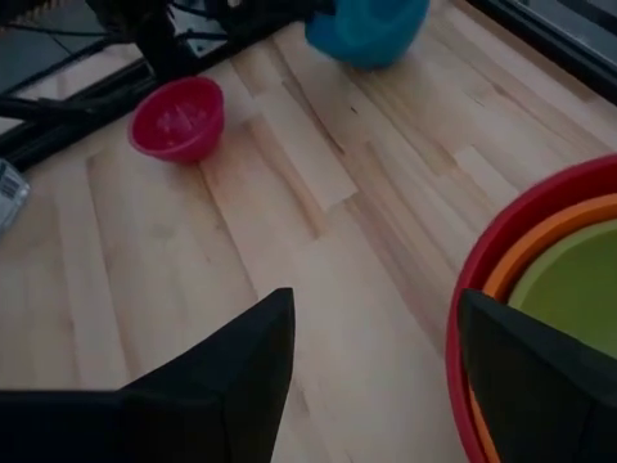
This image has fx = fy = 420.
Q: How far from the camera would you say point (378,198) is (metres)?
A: around 0.409 m
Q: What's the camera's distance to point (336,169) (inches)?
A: around 17.4 in
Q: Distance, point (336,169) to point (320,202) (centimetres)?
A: around 4.3 cm
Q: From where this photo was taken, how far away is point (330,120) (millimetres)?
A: around 478 mm
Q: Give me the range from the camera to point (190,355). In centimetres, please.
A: around 7.0 cm
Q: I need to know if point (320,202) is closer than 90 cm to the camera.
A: yes
